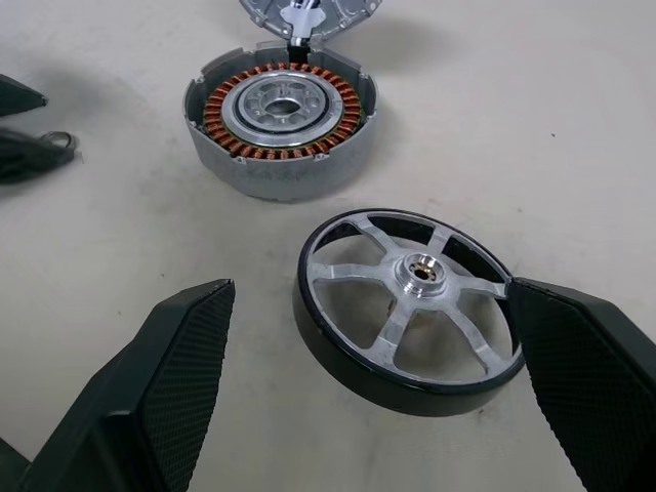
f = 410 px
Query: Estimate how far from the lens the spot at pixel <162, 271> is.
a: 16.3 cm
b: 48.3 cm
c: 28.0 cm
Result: a
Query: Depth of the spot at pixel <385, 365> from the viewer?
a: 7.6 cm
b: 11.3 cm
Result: b
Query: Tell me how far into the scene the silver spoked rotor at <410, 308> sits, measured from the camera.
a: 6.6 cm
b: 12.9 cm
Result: b
